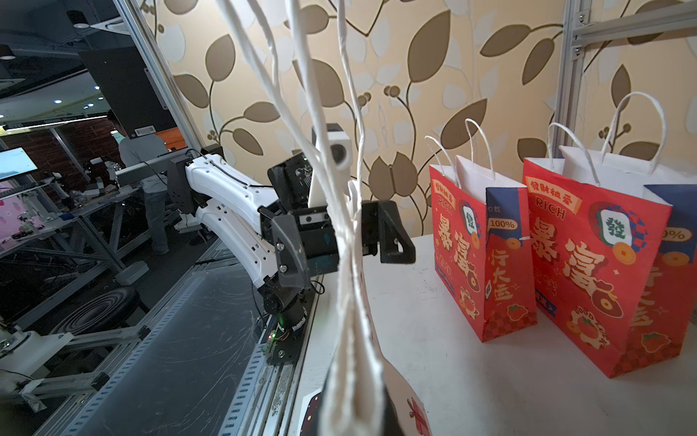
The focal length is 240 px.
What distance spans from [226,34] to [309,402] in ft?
2.639

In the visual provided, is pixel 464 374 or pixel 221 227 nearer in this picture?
pixel 464 374

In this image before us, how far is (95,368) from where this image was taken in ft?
2.188

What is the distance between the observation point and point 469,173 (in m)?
0.474

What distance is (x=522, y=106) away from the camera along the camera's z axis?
0.654m

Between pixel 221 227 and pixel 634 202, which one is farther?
pixel 221 227

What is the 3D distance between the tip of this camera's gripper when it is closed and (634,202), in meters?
0.361

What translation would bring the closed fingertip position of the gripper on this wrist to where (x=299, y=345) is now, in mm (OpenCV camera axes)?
(-121, 219, 440)

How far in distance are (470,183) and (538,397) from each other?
0.329 meters

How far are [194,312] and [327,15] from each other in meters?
0.855

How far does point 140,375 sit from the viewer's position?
590mm

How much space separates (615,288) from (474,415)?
25.2 cm

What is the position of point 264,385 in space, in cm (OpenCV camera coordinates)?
(-18.0, 31.8, 48.4)

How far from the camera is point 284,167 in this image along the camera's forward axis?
1.117 ft

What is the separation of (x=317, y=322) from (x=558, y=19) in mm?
875

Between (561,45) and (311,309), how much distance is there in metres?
0.864

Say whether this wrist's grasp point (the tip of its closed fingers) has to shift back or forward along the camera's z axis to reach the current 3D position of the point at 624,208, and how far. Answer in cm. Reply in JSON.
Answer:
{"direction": "forward", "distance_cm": 18.5}

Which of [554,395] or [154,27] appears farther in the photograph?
[154,27]

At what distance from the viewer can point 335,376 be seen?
0.249 ft

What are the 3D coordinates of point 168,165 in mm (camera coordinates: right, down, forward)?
(-326, -79, 427)

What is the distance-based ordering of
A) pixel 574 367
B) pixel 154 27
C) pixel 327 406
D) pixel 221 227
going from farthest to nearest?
1. pixel 154 27
2. pixel 221 227
3. pixel 574 367
4. pixel 327 406

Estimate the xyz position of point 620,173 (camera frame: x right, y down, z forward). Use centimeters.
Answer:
(35.9, -5.1, 32.8)

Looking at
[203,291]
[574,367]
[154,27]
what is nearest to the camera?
[574,367]

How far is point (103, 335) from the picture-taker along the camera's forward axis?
2.397 ft

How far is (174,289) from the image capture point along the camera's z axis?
894mm

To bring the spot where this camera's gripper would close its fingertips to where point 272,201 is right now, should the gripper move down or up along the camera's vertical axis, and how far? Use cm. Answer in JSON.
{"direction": "up", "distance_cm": 6.8}

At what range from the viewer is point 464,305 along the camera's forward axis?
493 millimetres
